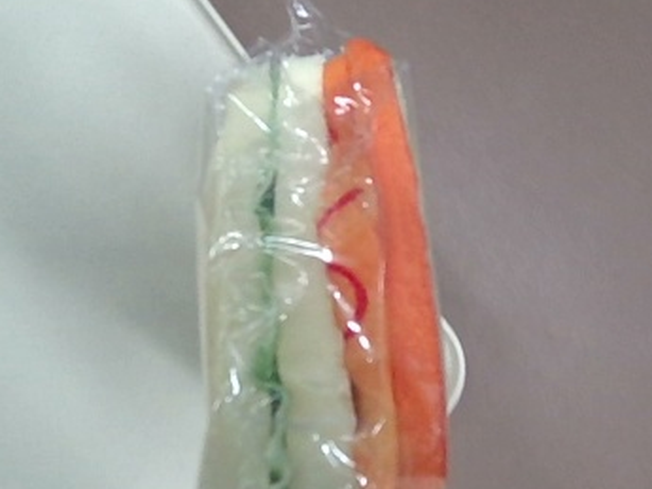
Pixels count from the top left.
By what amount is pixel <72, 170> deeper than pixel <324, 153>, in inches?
9.3
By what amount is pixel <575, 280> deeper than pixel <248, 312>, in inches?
10.0
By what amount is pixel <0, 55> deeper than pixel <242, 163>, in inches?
9.1
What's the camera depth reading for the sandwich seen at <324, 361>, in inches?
4.6
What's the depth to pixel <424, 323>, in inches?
4.8
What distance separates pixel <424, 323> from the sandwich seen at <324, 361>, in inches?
0.7
